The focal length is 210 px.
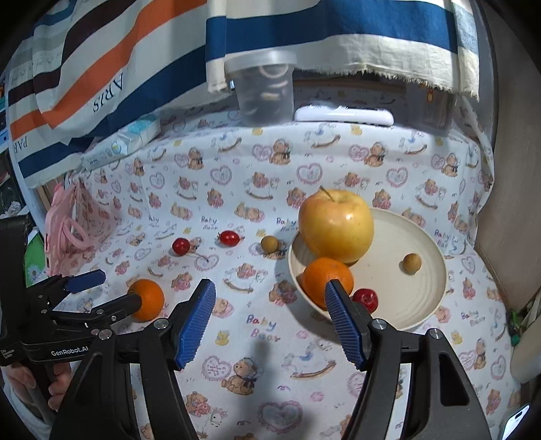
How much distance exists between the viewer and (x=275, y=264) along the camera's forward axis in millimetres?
258

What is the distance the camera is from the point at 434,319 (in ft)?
0.50

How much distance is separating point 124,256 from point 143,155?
183 mm

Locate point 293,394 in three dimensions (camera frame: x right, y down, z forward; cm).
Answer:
(1.9, 13.9, 13.2)

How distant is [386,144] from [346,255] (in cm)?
16.1

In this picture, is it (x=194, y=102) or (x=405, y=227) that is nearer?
(x=405, y=227)

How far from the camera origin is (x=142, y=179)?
33.1cm

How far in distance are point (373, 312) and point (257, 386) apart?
5.21 inches

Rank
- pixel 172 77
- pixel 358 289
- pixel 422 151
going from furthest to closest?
pixel 172 77
pixel 422 151
pixel 358 289

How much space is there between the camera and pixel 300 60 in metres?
0.24

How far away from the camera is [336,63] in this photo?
192 millimetres

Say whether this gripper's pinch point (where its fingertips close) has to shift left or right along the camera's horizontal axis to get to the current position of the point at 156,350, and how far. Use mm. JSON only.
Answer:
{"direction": "left", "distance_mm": 42}

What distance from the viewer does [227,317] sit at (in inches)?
7.94

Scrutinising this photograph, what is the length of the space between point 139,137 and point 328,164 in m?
0.34

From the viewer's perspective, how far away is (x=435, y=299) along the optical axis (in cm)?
15.6

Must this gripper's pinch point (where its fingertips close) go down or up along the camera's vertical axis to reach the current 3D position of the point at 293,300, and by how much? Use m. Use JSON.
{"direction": "down", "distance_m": 0.040}

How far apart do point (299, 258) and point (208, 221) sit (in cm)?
18.2

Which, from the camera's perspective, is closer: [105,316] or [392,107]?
[105,316]

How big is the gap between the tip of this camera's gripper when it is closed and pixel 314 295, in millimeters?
66

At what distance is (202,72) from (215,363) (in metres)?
0.39

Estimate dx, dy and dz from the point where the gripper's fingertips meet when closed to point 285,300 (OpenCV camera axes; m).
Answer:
(0.015, 0.040, 0.082)

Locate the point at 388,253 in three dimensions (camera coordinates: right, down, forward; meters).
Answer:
(0.151, 0.033, 0.235)

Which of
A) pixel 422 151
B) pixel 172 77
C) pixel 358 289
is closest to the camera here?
pixel 358 289

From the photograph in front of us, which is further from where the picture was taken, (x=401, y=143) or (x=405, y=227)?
(x=405, y=227)

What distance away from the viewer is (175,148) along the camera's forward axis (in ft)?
0.94

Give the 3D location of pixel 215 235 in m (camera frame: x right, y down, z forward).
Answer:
(-0.087, 0.012, 0.319)

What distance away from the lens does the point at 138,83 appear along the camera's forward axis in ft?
0.78
